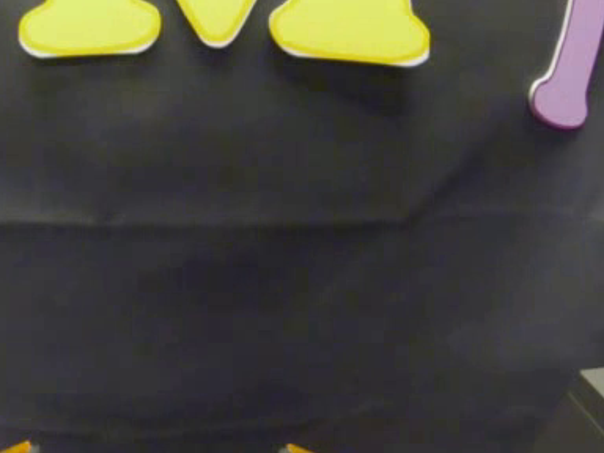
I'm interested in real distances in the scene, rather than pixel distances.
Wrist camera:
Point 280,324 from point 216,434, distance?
About 0.186 m.
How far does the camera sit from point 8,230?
Estimated at 0.402 m.
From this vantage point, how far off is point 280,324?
It's 0.524 m away.
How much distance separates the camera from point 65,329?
0.454 m, roughly.
